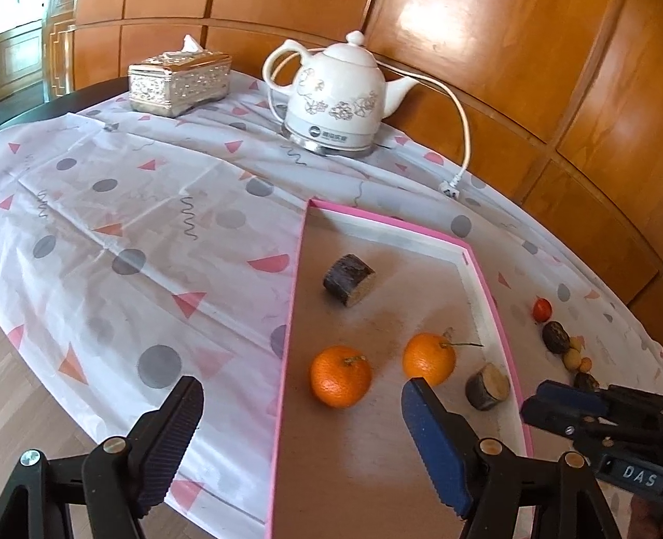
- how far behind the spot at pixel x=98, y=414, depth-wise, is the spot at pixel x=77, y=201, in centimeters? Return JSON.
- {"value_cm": 9.9}
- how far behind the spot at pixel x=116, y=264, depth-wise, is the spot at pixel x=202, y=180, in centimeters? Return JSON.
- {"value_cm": 11.2}
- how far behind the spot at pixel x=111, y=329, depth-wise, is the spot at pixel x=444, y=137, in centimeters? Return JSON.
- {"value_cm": 34.1}
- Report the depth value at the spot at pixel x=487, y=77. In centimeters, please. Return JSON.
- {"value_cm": 42.7}
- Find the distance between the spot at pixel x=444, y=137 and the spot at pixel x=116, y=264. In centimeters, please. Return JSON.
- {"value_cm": 54.7}
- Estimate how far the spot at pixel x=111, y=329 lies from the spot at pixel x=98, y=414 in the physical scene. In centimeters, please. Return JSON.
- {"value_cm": 6.3}
